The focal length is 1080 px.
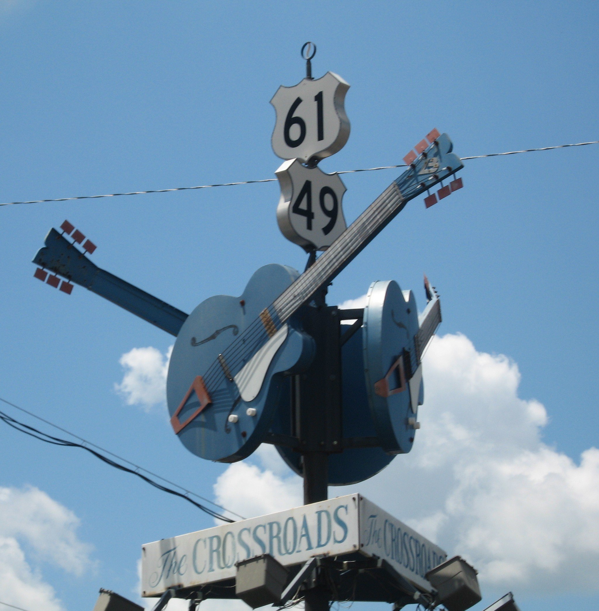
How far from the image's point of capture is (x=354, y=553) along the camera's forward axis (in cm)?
1198

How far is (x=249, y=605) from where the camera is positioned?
449 inches

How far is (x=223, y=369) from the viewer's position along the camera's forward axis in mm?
14484

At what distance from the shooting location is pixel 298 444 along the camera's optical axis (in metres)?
14.2

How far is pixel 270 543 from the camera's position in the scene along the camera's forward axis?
479 inches

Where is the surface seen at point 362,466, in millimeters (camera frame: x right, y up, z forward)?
(864, -2210, 14766)

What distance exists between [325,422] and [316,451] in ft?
1.35

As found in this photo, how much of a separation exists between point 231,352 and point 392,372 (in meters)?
2.33

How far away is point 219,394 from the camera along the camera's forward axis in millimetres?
14398

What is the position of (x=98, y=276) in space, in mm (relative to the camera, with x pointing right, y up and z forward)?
(-2987, 435, 15961)

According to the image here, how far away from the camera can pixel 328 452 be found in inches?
559

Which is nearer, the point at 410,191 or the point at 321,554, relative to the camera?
the point at 321,554

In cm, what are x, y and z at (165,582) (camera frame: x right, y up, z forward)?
(-162, -334, 1301)

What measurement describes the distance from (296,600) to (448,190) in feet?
17.8

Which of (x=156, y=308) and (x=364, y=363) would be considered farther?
(x=156, y=308)

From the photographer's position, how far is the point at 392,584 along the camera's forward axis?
12.7m

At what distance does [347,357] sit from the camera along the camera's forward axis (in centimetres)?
1464

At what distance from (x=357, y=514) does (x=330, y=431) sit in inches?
107

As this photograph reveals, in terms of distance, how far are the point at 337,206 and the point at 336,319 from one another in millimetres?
1893

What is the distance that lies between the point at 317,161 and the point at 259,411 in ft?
13.3

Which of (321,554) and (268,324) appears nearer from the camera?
(321,554)
